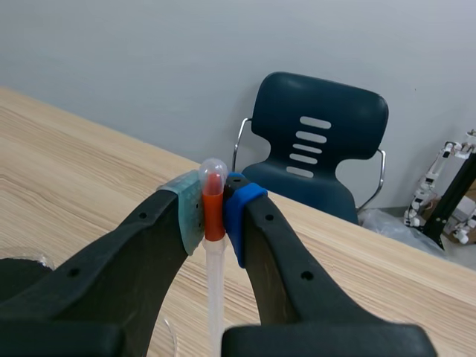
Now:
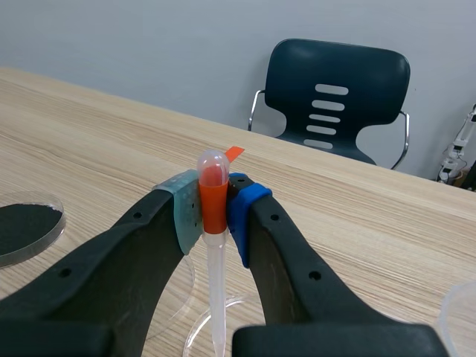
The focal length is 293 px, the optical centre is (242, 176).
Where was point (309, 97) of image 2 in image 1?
[293, 127]
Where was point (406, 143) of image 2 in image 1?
[381, 180]
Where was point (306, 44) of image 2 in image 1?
[293, 78]
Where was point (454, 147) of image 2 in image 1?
[426, 179]
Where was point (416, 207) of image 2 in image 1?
[380, 268]
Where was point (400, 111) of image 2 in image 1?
[378, 149]
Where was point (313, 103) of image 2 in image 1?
[297, 133]
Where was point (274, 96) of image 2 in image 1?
[260, 124]
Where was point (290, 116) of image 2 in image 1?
[274, 144]
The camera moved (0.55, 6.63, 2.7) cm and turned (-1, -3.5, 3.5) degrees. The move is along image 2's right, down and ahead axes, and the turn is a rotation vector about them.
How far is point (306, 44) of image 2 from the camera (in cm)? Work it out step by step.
Same point in image 1: (293, 78)
Lens distortion: small
Corrected for the turn = (293, 78) rotated by (1, 3.5, -3.5) degrees = (306, 68)
Parallax in y = 68 − 44 = 24 px
Pixels from centre = 68 − 176 = -108 px
Depth = (focal length × move down − pixels from centre × move ahead) ÷ parallax = (293 × 6.63 − (-108) × 2.7) ÷ 24 = (1942.59 − (-291.6)) ÷ 24 = 2234.19 ÷ 24 = 93.1 cm
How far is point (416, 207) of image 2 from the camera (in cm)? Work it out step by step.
Same point in image 1: (380, 268)
Lens distortion: small
Corrected for the turn = (380, 268) rotated by (1, 3.5, -3.5) degrees = (407, 256)
Parallax in y = 256 − 207 = 49 px
Pixels from centre = 256 − 176 = 80 px
Depth = (focal length × move down − pixels from centre × move ahead) ÷ parallax = (293 × 6.63 − 80 × 2.7) ÷ 49 = (1942.59 − 216) ÷ 49 = 1726.59 ÷ 49 = 35.2 cm
